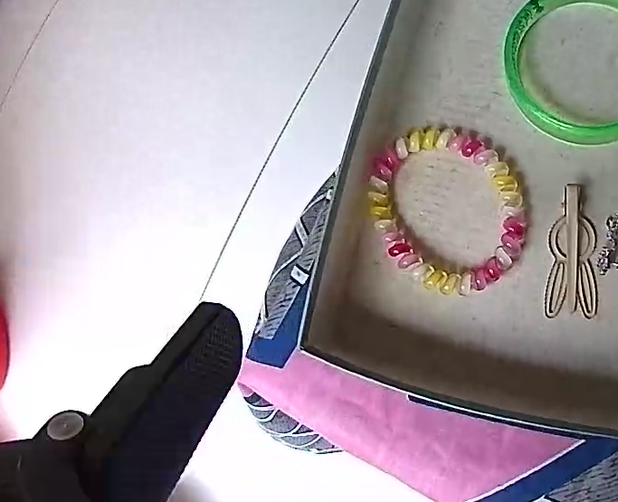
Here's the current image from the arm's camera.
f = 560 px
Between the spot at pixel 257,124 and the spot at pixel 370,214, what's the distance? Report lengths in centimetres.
approximately 72.1 centimetres

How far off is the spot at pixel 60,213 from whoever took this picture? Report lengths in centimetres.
approximately 107.1 centimetres

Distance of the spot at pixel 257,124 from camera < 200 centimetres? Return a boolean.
true

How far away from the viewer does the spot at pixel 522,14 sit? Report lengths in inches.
approximately 8.5 inches

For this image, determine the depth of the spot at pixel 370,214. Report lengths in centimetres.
approximately 24.3 centimetres

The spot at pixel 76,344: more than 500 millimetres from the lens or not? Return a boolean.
true

